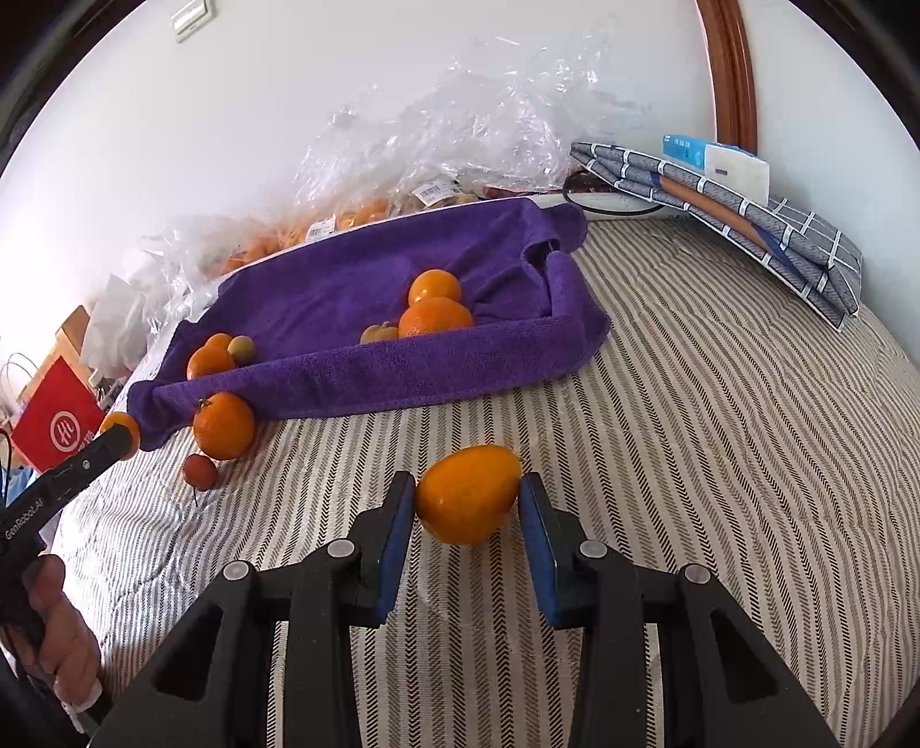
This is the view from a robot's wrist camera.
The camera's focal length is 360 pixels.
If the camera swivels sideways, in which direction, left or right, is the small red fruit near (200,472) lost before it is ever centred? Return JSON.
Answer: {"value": "right"}
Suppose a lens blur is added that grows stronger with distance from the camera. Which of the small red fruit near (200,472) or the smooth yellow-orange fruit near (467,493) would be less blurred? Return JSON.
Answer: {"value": "the smooth yellow-orange fruit"}
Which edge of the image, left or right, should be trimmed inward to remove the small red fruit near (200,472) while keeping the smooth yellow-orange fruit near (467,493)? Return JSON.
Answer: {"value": "left"}
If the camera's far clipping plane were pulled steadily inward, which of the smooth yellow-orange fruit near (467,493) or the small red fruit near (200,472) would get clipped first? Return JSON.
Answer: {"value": "the small red fruit"}
